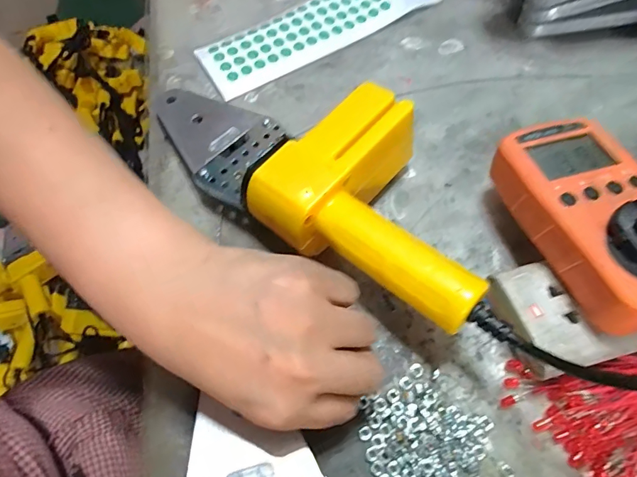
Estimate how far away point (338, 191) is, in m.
0.251
